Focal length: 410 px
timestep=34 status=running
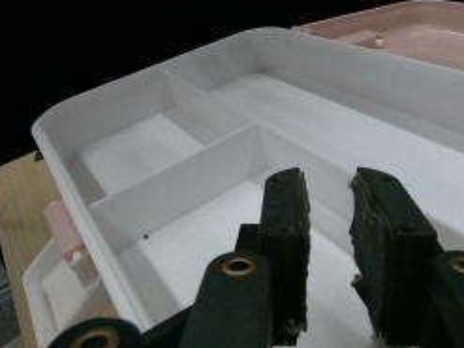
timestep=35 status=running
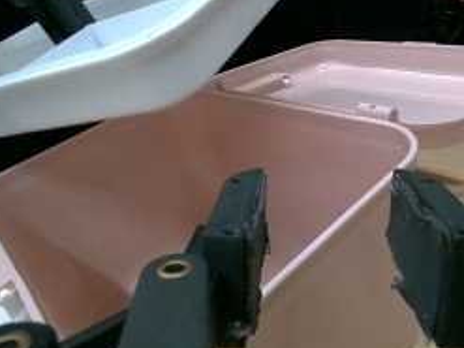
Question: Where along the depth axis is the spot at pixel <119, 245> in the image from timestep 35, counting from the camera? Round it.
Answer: 33 cm

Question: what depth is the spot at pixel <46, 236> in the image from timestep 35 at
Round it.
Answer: 29 cm

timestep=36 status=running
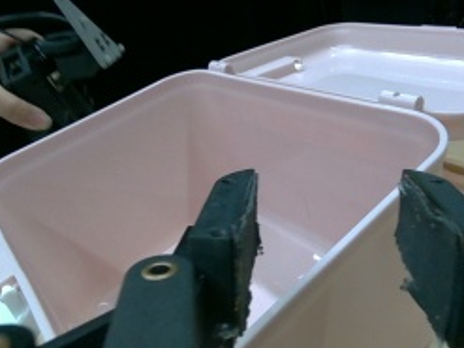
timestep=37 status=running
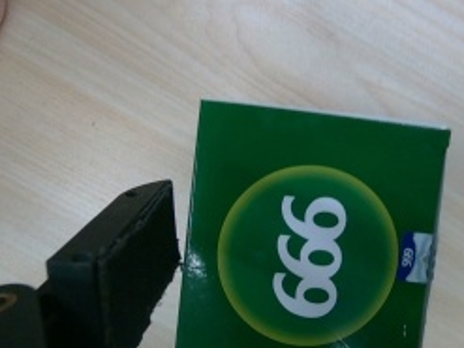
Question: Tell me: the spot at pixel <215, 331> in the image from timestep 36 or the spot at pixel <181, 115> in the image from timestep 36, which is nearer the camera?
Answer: The spot at pixel <215, 331> in the image from timestep 36

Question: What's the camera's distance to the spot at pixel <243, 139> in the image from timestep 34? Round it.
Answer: 18 cm

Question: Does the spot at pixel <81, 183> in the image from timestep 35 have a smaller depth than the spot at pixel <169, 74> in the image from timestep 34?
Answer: No

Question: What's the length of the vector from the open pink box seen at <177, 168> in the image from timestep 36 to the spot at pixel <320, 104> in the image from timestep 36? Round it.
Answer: 15 cm

